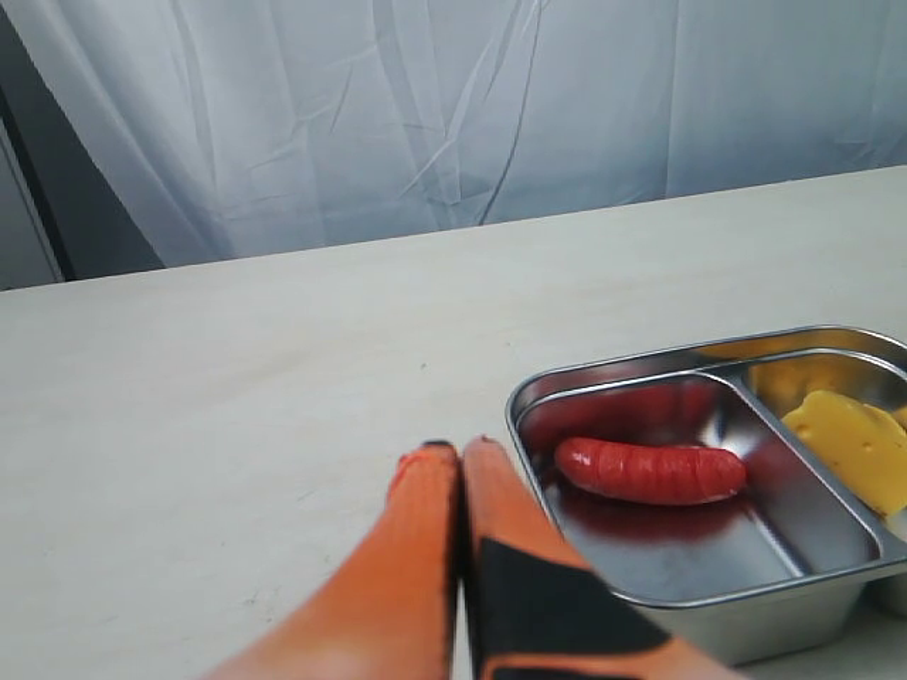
What's your best estimate of how long the sausage near (659, 475) is in meters?
0.092
check: width of the sausage near (659, 475) < 0.04 m? (Y/N)
Y
Give the depth of the cheese near (858, 439) relative to the camera. Measure in meters.
0.337
camera to the sausage near (659, 475) distance pls
Measure in meters.
0.348
